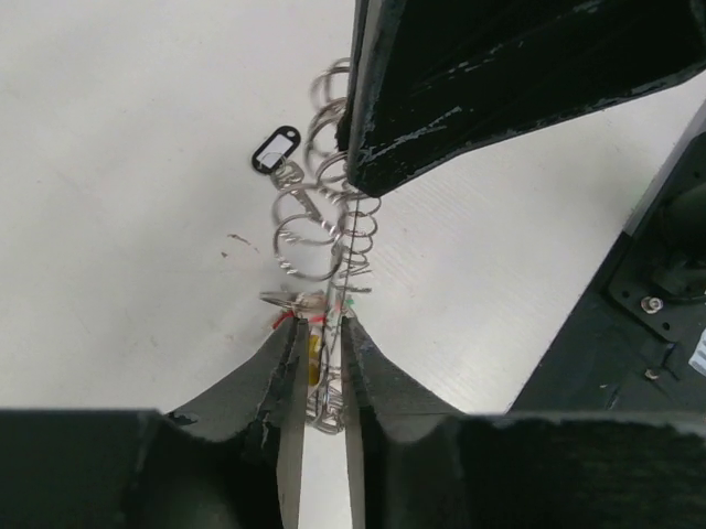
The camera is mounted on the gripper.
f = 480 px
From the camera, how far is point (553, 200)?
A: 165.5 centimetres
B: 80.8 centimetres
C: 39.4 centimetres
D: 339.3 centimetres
C
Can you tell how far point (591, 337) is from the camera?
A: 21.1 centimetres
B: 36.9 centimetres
B
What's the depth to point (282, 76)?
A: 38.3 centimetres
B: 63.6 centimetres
A
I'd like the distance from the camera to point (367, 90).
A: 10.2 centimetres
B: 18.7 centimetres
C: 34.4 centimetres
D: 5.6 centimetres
A
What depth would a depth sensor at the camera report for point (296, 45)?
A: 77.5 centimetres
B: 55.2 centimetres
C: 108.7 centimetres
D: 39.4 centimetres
D
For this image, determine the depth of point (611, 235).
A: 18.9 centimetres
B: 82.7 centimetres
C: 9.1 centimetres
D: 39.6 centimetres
D
